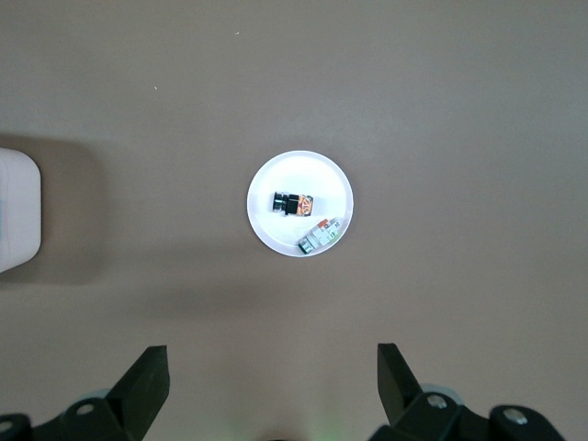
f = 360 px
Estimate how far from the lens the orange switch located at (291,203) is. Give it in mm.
613 mm
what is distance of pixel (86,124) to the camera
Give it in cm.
60.9 cm
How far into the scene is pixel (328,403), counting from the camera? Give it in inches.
26.8 in
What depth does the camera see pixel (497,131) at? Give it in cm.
62.6 cm
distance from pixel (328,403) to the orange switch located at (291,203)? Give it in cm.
39.4 cm
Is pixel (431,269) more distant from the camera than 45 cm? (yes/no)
yes
